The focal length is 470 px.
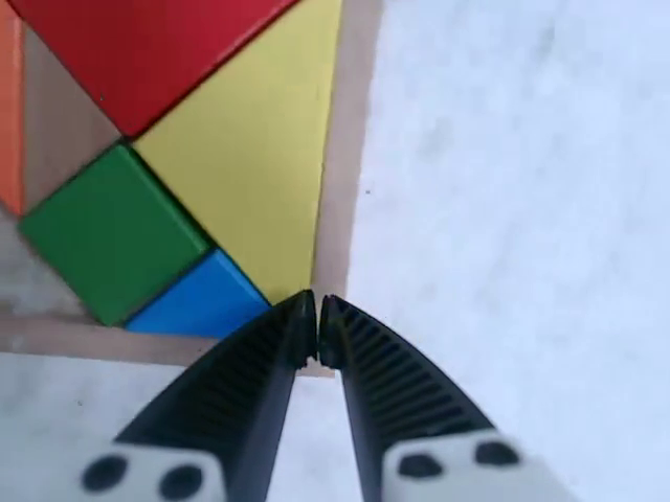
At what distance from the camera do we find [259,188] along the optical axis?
0.12 m

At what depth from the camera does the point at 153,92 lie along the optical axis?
118 mm

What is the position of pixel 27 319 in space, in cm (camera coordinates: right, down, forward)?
(-8.8, 1.9, 13.0)

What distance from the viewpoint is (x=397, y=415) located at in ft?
0.29

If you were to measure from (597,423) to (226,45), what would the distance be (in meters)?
0.15

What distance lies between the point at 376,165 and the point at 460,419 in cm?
7.1

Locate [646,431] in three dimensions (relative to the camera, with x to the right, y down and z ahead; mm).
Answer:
(92, 55, 145)

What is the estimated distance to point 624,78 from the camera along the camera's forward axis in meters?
0.13

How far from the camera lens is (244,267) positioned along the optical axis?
0.413 feet

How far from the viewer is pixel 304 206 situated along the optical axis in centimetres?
12.4

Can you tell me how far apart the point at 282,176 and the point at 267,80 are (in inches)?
0.94

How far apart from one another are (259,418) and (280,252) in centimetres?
4.9

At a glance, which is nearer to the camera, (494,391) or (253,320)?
(253,320)

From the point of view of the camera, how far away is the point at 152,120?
119 millimetres

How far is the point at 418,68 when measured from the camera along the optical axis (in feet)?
0.41

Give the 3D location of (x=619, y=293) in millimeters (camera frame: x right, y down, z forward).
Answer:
(79, 12, 137)

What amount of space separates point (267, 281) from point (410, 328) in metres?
0.04

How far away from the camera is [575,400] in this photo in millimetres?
143

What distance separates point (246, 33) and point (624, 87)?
10.0cm
